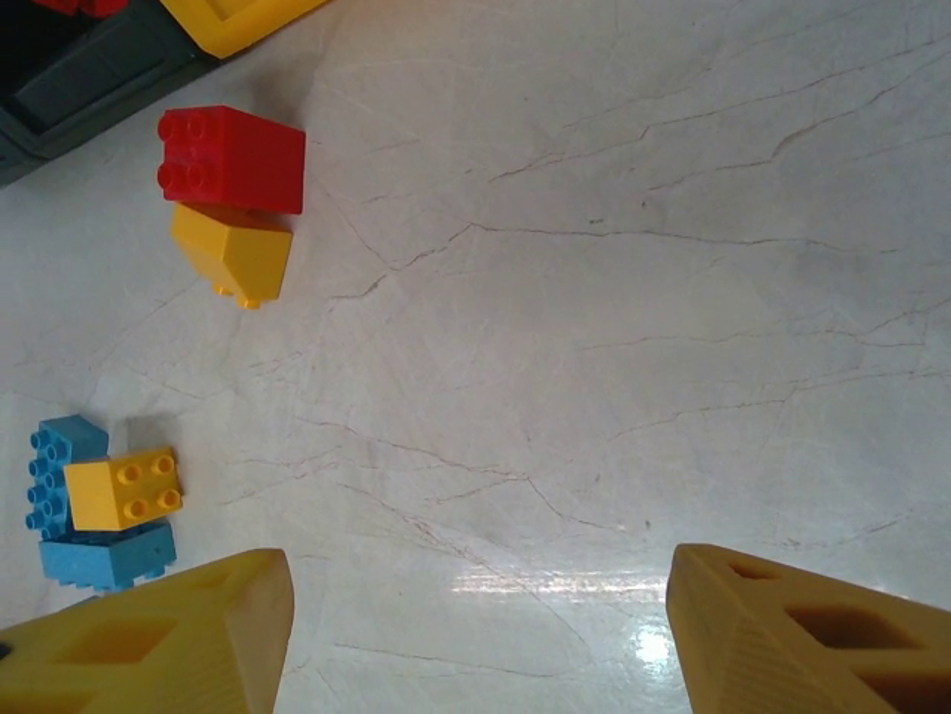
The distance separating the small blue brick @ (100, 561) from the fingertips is 255 mm.
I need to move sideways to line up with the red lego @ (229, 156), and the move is 83 mm left.
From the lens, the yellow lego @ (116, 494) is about 259 mm away.
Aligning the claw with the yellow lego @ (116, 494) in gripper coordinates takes 160 mm left and 96 mm down.
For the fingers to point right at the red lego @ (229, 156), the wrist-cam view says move up.
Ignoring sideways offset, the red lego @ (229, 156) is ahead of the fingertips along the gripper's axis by 139 mm.
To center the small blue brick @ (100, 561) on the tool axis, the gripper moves 174 mm left and 132 mm down.
